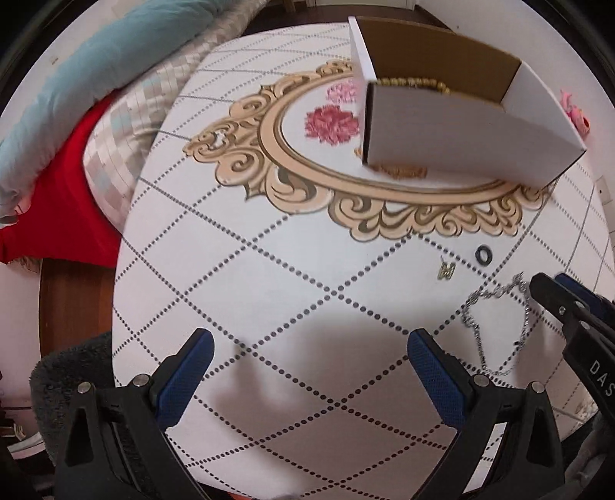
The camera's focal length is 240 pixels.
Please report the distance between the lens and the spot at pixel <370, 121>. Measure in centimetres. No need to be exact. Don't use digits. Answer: eleven centimetres
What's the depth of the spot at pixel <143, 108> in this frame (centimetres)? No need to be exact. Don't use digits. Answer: twenty-two centimetres
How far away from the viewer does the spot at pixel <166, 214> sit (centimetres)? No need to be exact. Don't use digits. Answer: seventeen centimetres
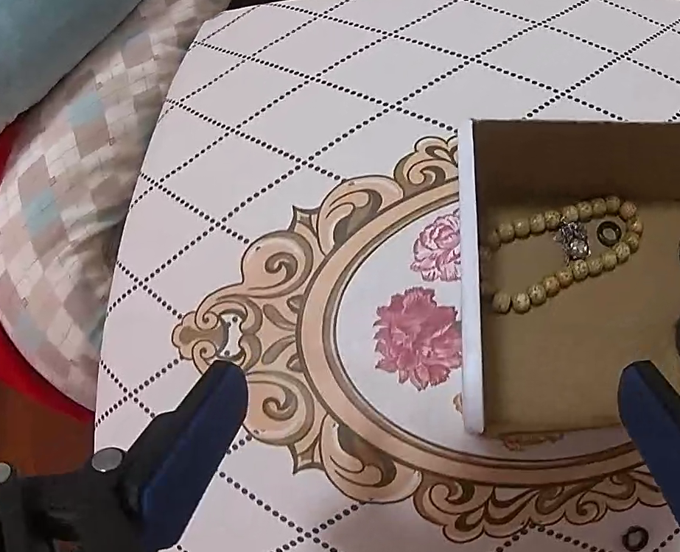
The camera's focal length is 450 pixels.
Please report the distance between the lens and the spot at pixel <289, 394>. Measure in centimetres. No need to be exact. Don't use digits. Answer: twenty-two centimetres
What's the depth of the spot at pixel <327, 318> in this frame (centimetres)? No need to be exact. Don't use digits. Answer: twenty-three centimetres
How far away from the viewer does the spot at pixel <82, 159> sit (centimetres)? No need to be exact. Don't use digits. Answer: thirty centimetres
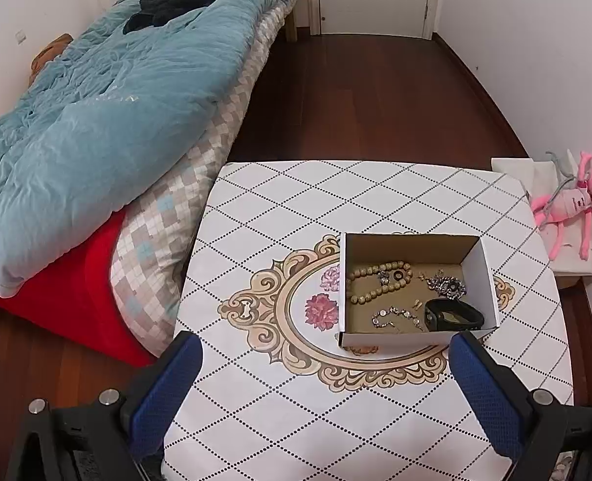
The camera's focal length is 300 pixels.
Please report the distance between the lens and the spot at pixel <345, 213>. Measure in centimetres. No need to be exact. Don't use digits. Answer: forty-five centimetres
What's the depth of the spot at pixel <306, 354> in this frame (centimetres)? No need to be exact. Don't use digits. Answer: thirty-five centimetres
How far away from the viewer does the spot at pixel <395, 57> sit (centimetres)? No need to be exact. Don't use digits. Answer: one hundred sixty centimetres
